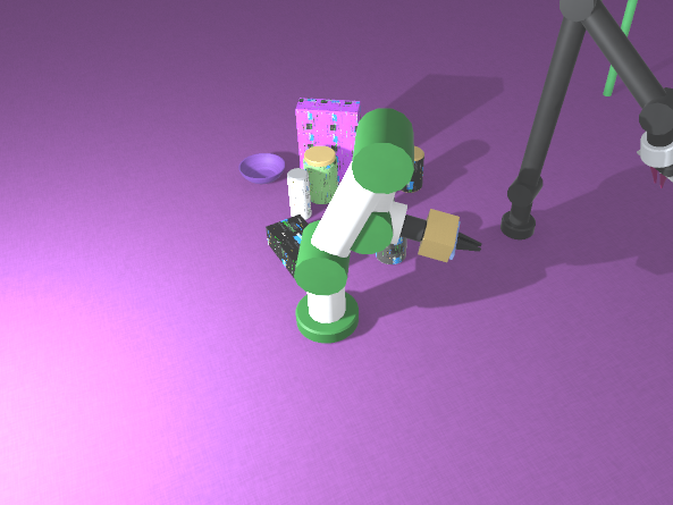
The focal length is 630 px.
Input: The box at 328,128 is how far from the jar at 321,173? No need to be exact.
Output: approx. 12 centimeters
Input: Please compute the straight-line distance between the can at 299,193 and the bowl at 262,168. No need to be exact.
Output: approx. 28 centimeters
Input: Range to the jar at 321,173? No need to be exact.
Output: approx. 161 centimeters
Input: Distance from the point at 261,177 to the point at 553,246? No need to be exact.
Output: approx. 81 centimeters
